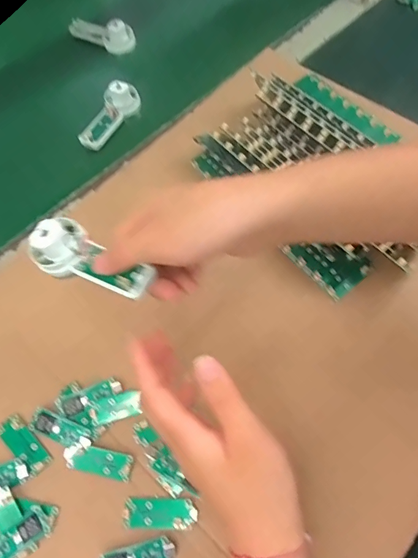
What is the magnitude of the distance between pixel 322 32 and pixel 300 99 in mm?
197

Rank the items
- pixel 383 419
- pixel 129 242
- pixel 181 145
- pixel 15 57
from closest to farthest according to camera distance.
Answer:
pixel 129 242 → pixel 383 419 → pixel 181 145 → pixel 15 57

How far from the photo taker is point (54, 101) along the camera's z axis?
0.694 m

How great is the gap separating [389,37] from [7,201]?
0.601 meters

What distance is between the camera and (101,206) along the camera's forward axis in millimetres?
427

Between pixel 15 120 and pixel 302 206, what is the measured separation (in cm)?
60.4

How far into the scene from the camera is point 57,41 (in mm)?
675

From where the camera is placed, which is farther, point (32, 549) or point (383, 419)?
point (383, 419)

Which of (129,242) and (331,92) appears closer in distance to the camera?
(129,242)

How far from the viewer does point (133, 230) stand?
0.857ft

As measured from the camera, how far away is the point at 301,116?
1.229ft

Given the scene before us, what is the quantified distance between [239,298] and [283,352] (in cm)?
6.0

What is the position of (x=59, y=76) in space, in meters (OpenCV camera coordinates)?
(-0.246, -0.333, 0.689)

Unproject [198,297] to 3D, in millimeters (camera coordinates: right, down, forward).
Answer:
(-9, 16, 369)

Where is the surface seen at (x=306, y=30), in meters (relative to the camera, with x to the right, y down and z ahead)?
(0.126, -0.318, 0.540)

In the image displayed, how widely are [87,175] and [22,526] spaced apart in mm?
572

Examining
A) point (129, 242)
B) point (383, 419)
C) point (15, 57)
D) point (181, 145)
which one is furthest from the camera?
point (15, 57)

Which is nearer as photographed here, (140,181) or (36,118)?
(140,181)

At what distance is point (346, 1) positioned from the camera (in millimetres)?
558

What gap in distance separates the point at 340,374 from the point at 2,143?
62.0cm

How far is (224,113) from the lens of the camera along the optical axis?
0.416m

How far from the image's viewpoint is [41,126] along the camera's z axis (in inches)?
27.19

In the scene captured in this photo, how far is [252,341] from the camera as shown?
36.1cm
